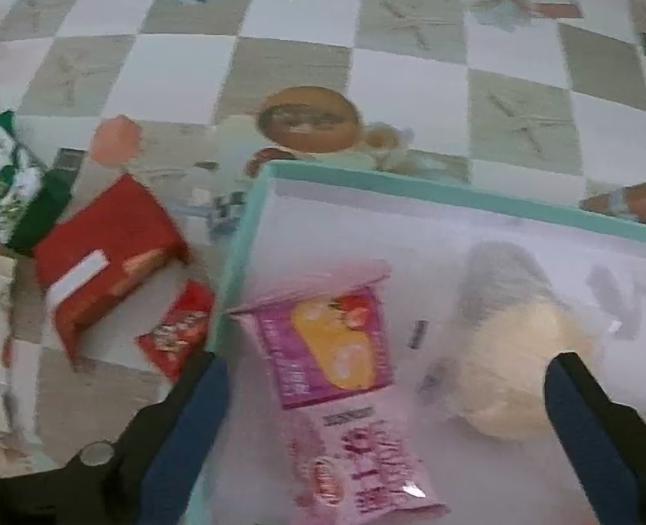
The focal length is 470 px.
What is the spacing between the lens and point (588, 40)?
25.0 centimetres

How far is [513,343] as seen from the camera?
0.159m

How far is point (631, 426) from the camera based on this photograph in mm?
71

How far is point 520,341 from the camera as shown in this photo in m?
0.158

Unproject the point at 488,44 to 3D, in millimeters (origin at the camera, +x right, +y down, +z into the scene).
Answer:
(96, -130, 246)

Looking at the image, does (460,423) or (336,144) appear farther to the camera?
(336,144)

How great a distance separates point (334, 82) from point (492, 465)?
0.668 ft

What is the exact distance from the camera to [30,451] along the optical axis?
0.183 metres

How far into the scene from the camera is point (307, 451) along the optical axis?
0.151 m

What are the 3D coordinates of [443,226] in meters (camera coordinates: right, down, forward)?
(0.055, -0.016, 0.210)

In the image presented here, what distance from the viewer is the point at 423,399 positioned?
163mm

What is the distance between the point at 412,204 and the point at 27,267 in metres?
0.193

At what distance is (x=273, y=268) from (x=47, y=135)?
0.508ft

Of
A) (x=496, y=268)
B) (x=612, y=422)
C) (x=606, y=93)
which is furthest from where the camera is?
(x=606, y=93)

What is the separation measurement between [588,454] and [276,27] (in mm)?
255

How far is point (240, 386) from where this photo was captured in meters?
0.192

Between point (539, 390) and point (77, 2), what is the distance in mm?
350

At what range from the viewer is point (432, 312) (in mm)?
201

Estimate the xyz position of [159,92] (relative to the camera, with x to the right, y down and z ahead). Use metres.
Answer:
(-0.091, -0.090, 0.233)

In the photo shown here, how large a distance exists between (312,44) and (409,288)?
0.146m

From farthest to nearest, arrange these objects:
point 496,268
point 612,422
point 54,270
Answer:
point 496,268 > point 54,270 > point 612,422

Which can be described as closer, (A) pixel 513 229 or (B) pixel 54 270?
(B) pixel 54 270

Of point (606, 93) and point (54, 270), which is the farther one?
point (606, 93)
